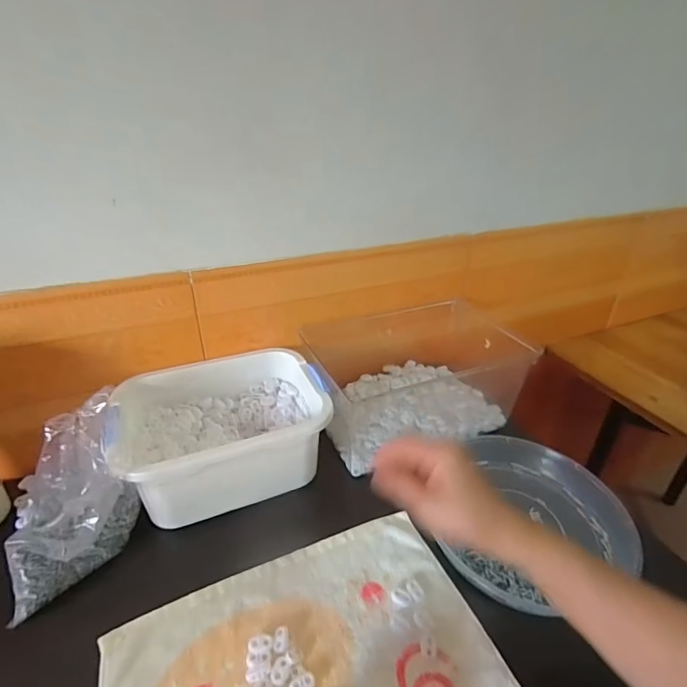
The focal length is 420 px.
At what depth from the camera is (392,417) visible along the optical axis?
2.136ft

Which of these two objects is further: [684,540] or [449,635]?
[684,540]

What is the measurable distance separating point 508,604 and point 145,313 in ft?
1.748

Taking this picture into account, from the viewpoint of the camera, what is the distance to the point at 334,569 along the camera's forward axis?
1.516 ft

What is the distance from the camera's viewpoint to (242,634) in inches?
15.85

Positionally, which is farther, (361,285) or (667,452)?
(667,452)

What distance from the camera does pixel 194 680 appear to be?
372 millimetres

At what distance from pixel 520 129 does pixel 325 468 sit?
741mm

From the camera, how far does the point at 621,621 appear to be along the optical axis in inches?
12.61

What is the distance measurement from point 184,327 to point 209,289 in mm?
64

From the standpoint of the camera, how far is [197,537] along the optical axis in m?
0.518

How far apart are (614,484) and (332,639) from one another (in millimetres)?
1592

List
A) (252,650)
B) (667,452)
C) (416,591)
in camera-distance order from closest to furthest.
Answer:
1. (252,650)
2. (416,591)
3. (667,452)

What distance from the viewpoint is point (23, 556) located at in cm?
43.3

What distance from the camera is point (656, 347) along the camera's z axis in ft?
3.212

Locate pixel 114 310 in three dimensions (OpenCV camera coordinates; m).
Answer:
(-0.284, -0.041, 0.523)

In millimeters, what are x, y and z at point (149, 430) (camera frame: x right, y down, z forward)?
(-250, 112, 543)

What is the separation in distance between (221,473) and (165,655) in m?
0.168

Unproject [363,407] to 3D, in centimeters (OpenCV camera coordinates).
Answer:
(3.2, 10.1, 66.5)

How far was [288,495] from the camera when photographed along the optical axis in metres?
0.549

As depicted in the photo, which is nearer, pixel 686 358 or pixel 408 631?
pixel 408 631

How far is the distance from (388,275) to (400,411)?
22.1 cm

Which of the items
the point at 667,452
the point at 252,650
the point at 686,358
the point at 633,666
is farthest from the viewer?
the point at 667,452
